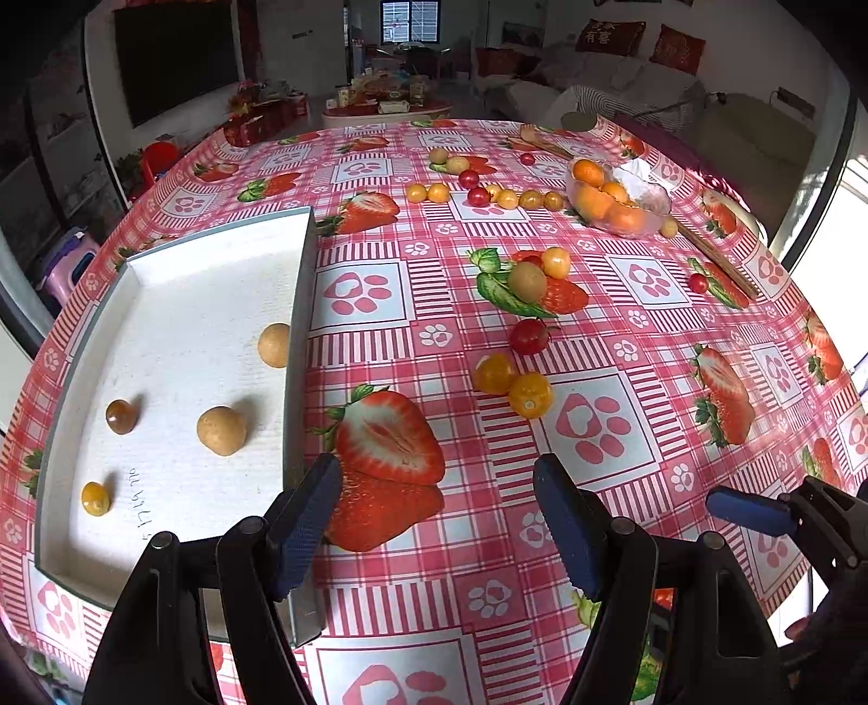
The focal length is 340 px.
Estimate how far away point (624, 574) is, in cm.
5.4
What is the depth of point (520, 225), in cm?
28.5
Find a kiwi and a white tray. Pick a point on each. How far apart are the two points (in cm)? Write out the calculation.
Kiwi: at (527, 281), depth ≈ 20.7 cm
White tray: at (163, 303), depth ≈ 21.6 cm
Gap in the image plane ≈ 29.8 cm
Depth gap = 21.6 − 20.7 = 0.9 cm
Distance = √(gap in the image plane² + depth gap²) = √(29.8² + 0.9²) = 29.8 cm
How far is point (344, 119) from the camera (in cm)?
133.2
